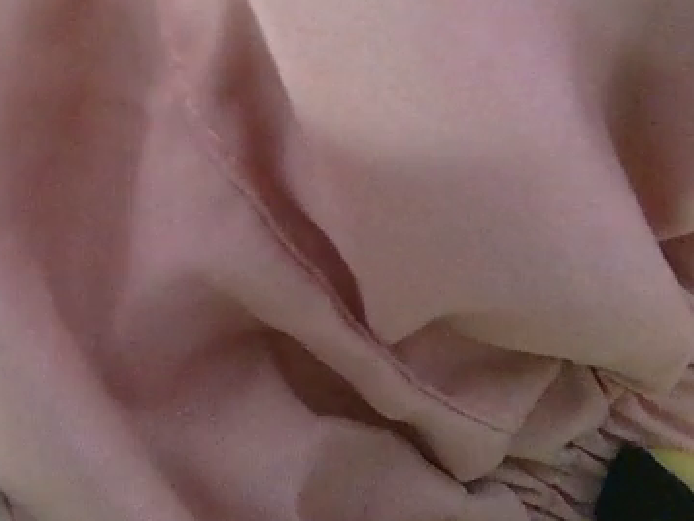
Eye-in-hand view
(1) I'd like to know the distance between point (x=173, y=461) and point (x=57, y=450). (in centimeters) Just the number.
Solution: 1.4
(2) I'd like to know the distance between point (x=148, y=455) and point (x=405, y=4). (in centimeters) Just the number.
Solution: 5.6
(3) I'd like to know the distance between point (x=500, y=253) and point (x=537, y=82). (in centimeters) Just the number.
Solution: 1.8
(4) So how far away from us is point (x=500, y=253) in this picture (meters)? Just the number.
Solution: 0.080
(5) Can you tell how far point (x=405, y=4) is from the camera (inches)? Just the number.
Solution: 2.8
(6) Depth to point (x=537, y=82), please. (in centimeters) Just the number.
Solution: 7.5
